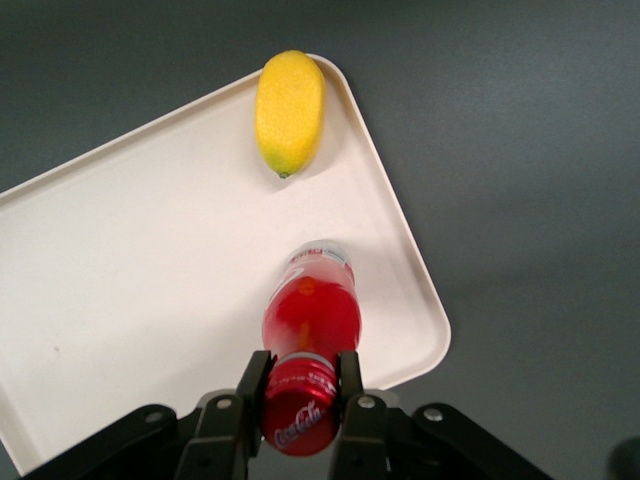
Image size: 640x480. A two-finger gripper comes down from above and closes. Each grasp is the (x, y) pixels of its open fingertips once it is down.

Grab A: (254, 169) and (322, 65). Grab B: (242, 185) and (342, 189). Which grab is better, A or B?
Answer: A

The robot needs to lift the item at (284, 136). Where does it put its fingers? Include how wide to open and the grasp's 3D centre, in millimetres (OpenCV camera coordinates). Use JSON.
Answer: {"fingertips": [[246, 118], [339, 125]], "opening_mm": 68, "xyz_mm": [-23, -86, 278]}

